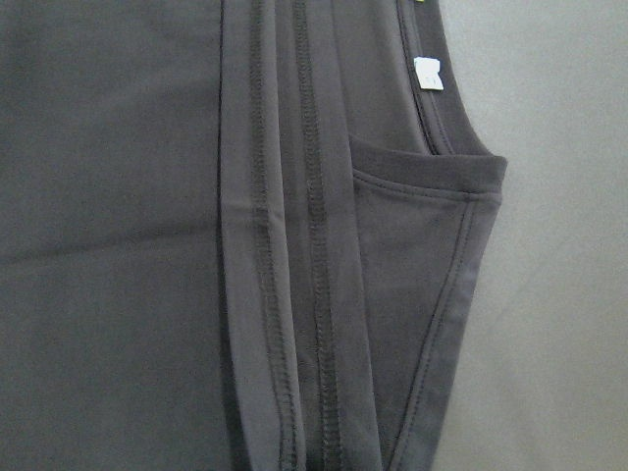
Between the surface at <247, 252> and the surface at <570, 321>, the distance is 0.14 m.
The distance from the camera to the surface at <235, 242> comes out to 0.20 m.
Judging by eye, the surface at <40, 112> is 0.22 m from the camera.
